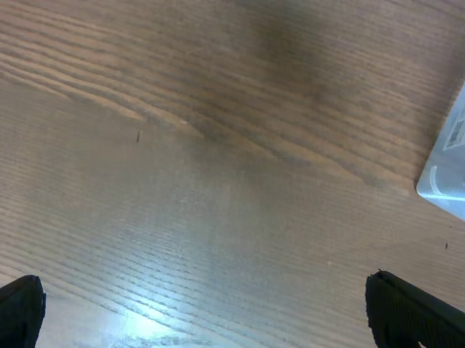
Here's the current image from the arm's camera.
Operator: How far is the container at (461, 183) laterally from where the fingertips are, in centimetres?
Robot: Compared with the fingertips, the container at (461, 183) sits off to the side by 19.4 cm to the right.
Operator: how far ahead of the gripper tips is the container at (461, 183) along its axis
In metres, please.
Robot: The container at (461, 183) lies ahead of the gripper tips, along the gripper axis, by 0.148 m.
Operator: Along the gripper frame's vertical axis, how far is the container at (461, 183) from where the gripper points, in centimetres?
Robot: The gripper's vertical error to the container at (461, 183), expressed in its own frame, is 4.1 cm down.
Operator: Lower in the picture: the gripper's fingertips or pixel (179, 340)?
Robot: Pixel (179, 340) is lower in the picture.
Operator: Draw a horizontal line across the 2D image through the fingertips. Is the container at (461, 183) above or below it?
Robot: The container at (461, 183) appears above the fingertips in the 2D image.
